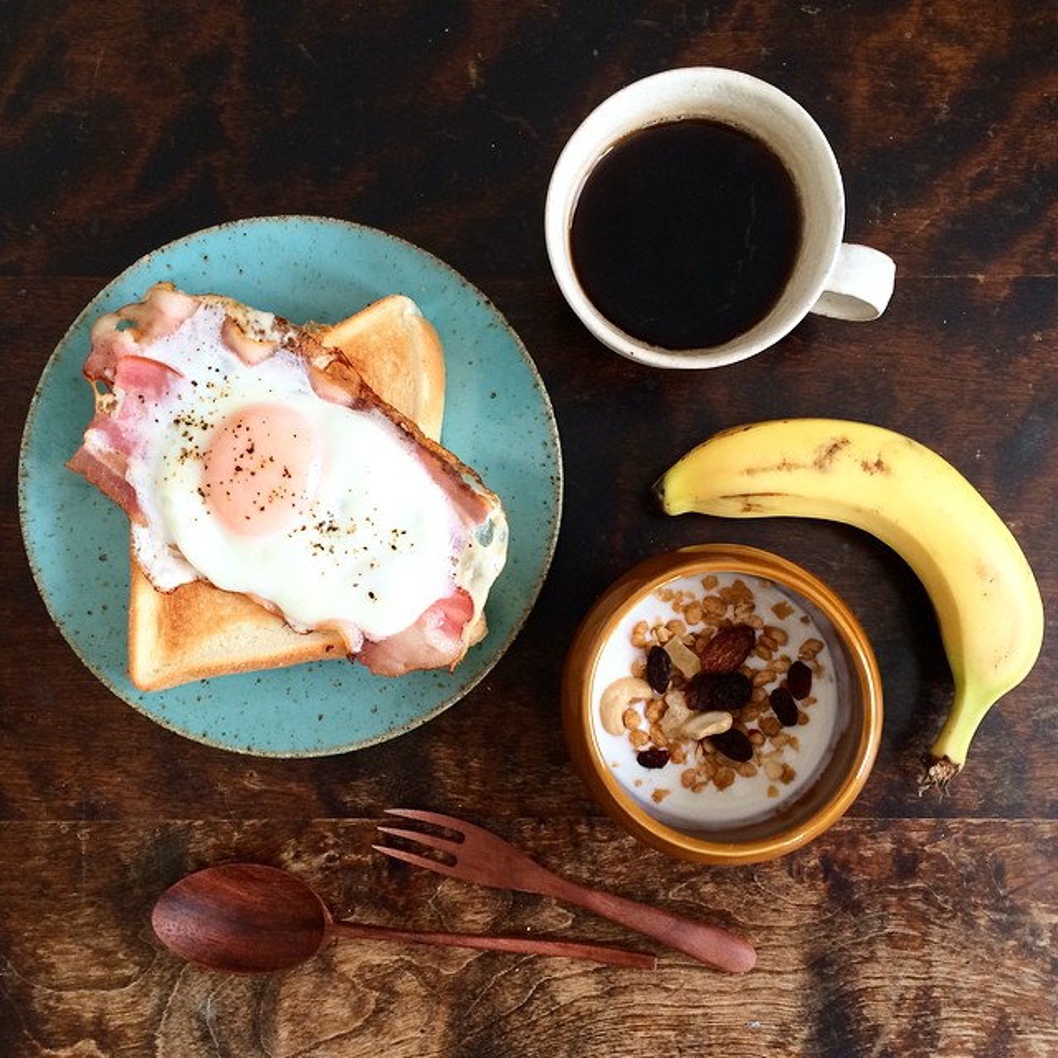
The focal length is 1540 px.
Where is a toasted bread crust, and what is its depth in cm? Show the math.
Position in the image: (238, 620)
Endpoints: (159, 690), (424, 319)
Apparent span = √((424 − 159)² + (690 − 319)²) = 456 px
True span ≈ 16.7 cm
Depth = focal length × true span ÷ apparent span = 1540 × 16.7 ÷ 456 = 56.4 cm
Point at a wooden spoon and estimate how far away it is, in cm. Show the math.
Position in the image: (305, 923)
Endpoints: (156, 913), (652, 957)
Apparent span = √((652 − 156)² + (957 − 913)²) = 498 px
True span ≈ 19.2 cm
Depth = focal length × true span ÷ apparent span = 1540 × 19.2 ÷ 498 = 59.4 cm
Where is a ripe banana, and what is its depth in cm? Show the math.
Position in the image: (906, 524)
Endpoints: (748, 425), (1035, 660)
Apparent span = √((1035 − 748)² + (660 − 425)²) = 371 px
True span ≈ 13.7 cm
Depth = focal length × true span ÷ apparent span = 1540 × 13.7 ÷ 371 = 56.9 cm
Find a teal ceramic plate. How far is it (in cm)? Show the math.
Position in the image: (475, 435)
Endpoints: (113, 688), (470, 286)
Apparent span = √((470 − 113)² + (688 − 286)²) = 538 px
True span ≈ 19.9 cm
Depth = focal length × true span ÷ apparent span = 1540 × 19.9 ÷ 538 = 57.0 cm
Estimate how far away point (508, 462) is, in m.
0.57
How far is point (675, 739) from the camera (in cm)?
57.2
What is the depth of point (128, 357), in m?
0.54
